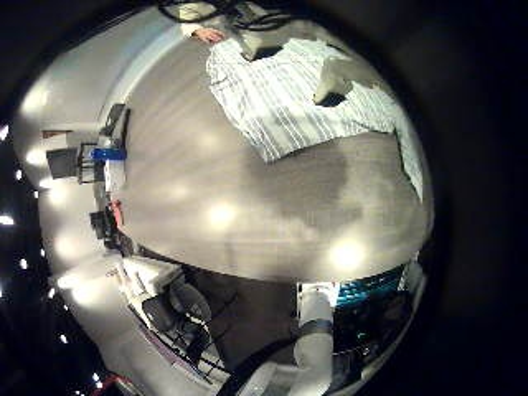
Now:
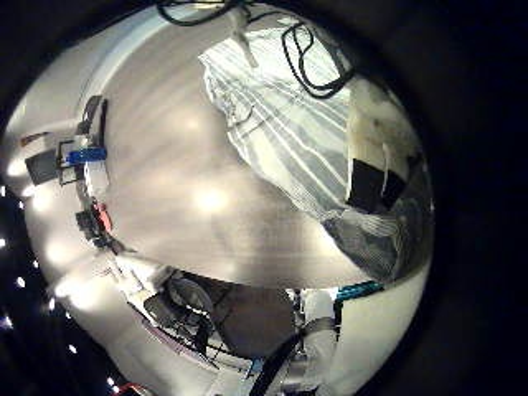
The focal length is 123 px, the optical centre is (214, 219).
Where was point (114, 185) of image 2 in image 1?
[130, 182]
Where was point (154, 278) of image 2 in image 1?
[156, 281]
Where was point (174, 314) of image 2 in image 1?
[171, 319]
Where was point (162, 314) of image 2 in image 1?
[159, 317]
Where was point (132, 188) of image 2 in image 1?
[146, 184]
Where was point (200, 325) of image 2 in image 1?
[196, 335]
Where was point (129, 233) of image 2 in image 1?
[137, 225]
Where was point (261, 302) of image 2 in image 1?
[263, 318]
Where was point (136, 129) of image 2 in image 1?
[153, 134]
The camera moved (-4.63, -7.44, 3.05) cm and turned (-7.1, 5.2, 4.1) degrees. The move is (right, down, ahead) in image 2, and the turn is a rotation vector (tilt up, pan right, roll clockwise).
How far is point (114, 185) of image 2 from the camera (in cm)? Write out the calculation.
Same point in image 1: (130, 182)
Lens distortion: too large to triangulate
Depth ≈ 51.1 cm
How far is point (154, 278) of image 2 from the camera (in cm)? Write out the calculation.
Same point in image 1: (156, 281)
Lens distortion: too large to triangulate
Depth ≈ 123.5 cm
